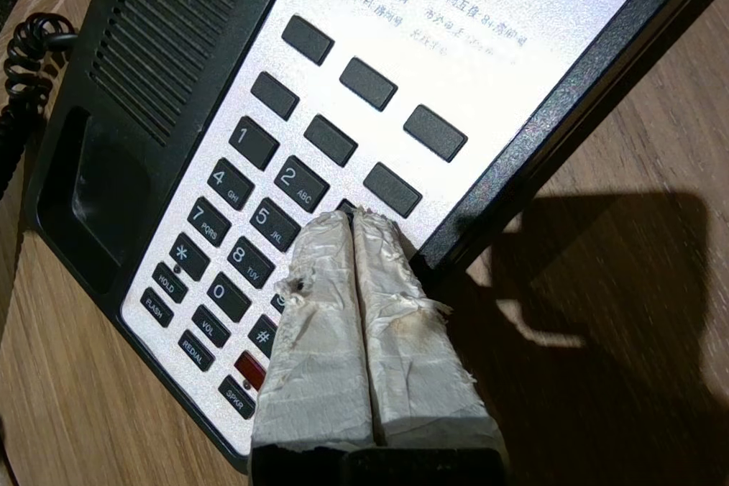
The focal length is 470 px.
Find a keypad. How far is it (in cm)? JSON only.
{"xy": [303, 185], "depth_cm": 13.2}
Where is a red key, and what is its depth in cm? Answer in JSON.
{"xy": [248, 367], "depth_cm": 15.1}
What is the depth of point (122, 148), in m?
0.168
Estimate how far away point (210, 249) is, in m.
0.152
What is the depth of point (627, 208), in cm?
13.8
